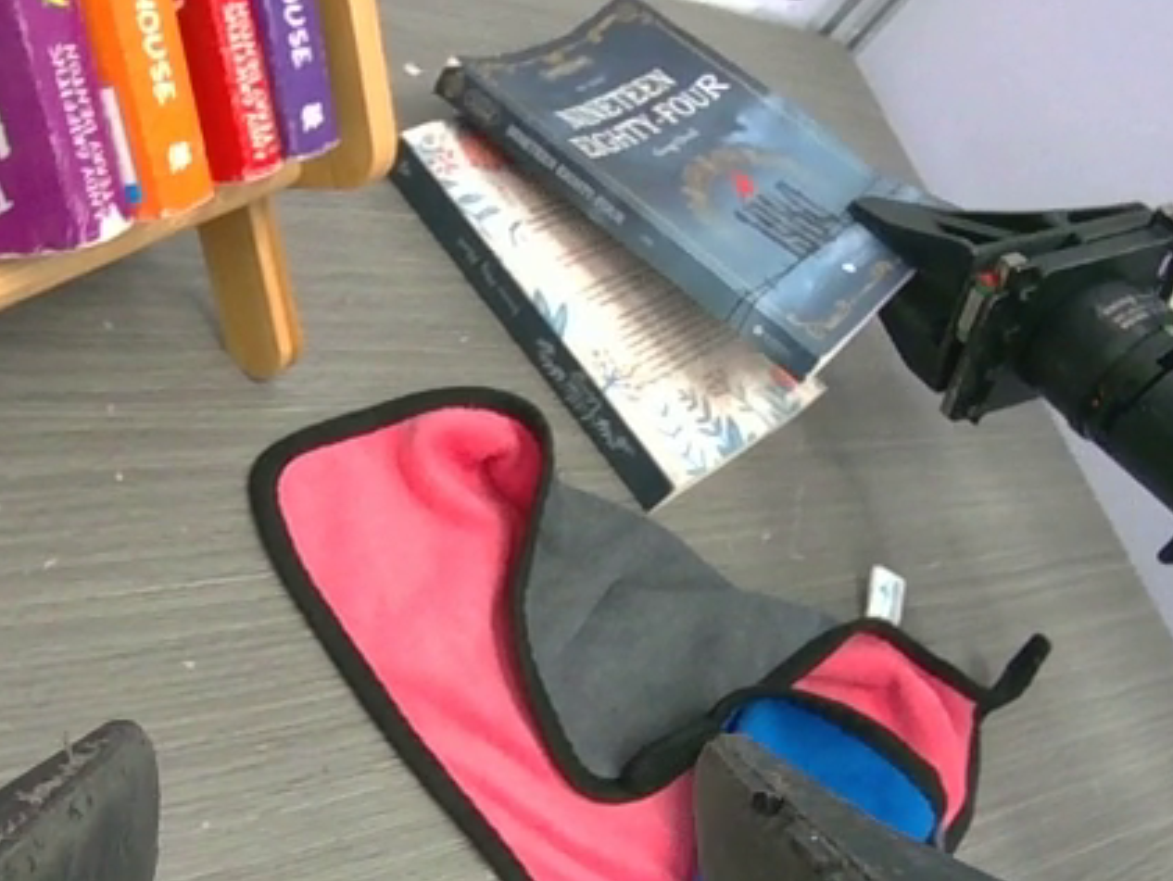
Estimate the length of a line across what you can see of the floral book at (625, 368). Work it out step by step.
Actual size ≈ 17.5 cm
Edges: (419, 216), (739, 452)
Size in pixels = sqrt((739 - 419)^2 + (452 - 216)^2) = 398 px
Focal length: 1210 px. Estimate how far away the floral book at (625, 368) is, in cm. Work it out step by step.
Distance = focal length * actual size / size in pixels = 1210 * 17.5 / 398 = 53.2 cm
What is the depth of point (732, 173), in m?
0.54
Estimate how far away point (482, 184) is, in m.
0.53
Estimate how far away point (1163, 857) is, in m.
0.59
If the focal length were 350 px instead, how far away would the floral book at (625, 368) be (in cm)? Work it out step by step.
Distance = focal length * actual size / size in pixels = 350 * 17.5 / 398 = 15.4 cm
